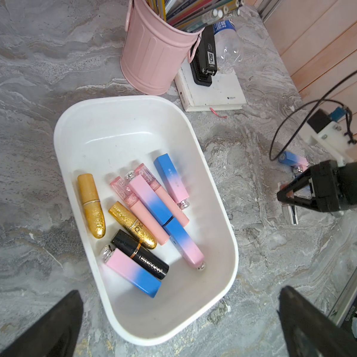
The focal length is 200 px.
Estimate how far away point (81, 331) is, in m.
0.216
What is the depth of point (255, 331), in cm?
31.0
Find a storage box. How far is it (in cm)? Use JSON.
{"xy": [116, 102], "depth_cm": 23.4}
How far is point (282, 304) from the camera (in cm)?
9.2
